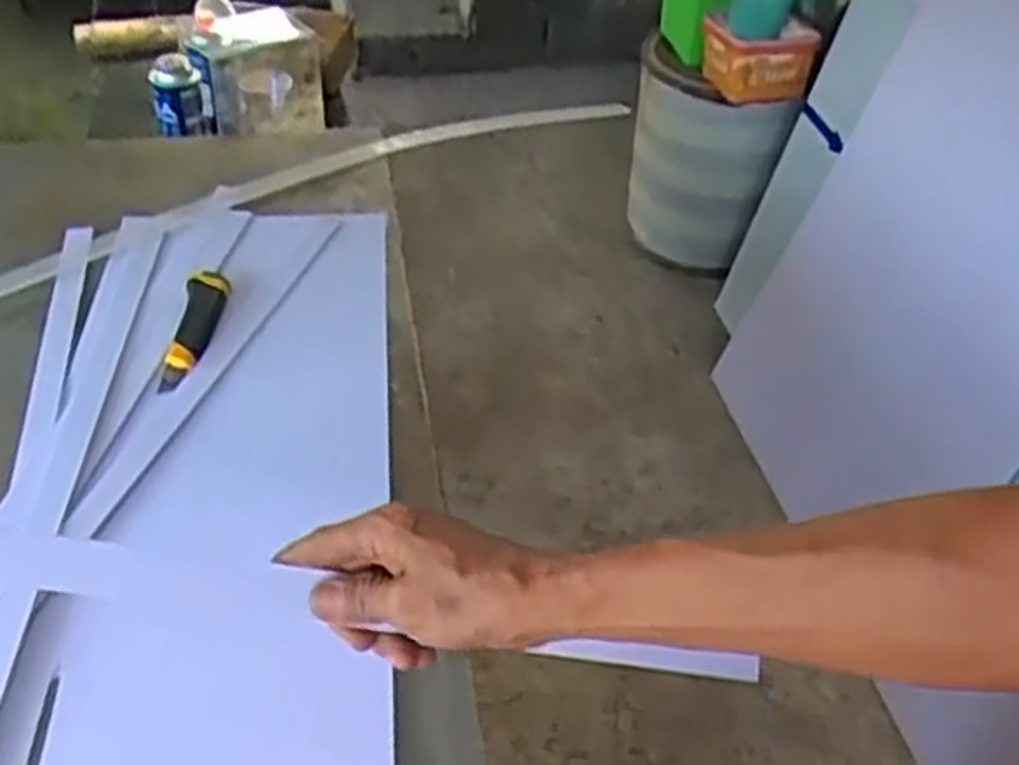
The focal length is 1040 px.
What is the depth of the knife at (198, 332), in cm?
97.8
